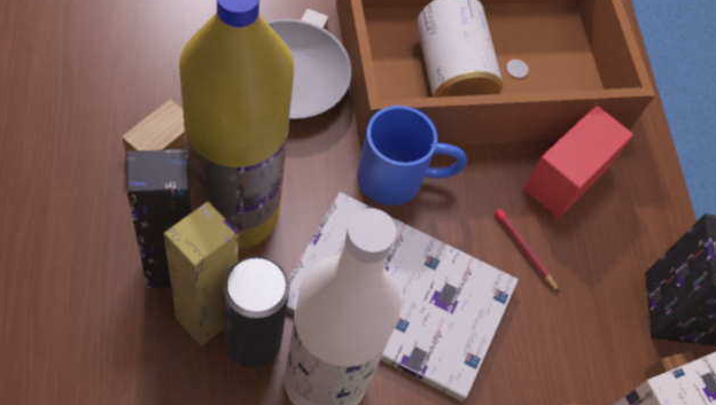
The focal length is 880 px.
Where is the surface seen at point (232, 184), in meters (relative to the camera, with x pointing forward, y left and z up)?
(0.746, 0.107, 0.016)

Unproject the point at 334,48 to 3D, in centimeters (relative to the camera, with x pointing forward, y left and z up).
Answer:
(96.5, 2.6, 16.8)

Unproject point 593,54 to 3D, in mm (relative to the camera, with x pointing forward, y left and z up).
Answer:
(1028, -272, 171)

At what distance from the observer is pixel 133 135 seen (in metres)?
0.863

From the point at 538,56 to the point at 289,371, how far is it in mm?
492

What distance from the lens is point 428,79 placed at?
3.226 feet

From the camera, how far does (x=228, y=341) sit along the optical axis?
0.764 m

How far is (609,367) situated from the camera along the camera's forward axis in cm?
84.7

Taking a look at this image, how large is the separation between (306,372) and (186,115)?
8.88 inches

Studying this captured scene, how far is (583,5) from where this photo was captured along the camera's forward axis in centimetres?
104.7

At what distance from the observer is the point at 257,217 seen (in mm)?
812

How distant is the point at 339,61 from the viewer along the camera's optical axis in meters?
0.960

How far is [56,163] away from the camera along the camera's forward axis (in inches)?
34.52

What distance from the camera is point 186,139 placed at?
73.5 centimetres
